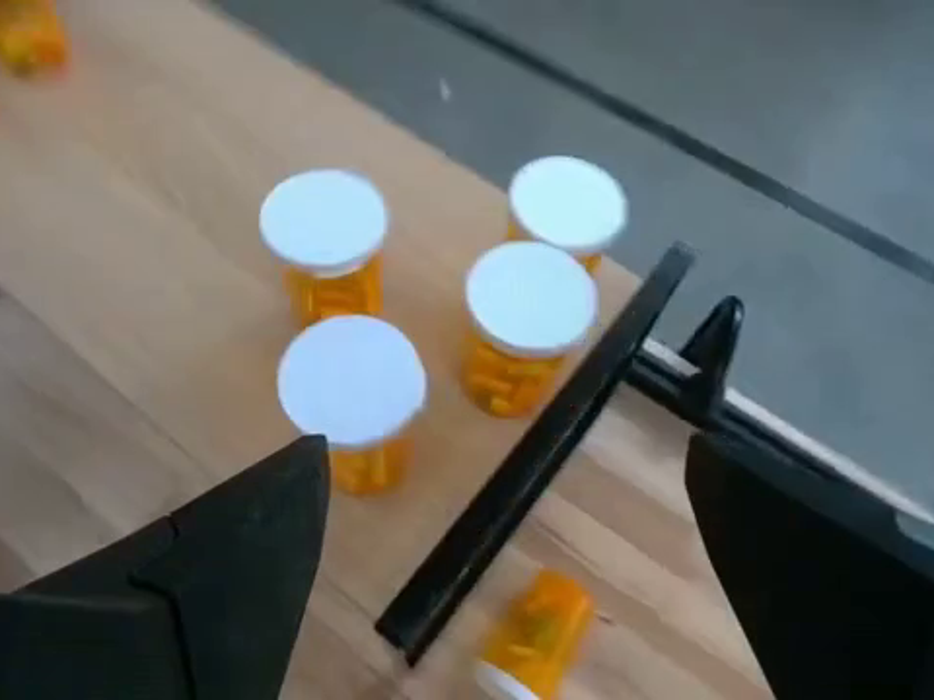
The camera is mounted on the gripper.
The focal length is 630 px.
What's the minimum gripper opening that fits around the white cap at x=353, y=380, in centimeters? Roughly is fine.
4 centimeters
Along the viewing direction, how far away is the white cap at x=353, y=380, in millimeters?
195 millimeters
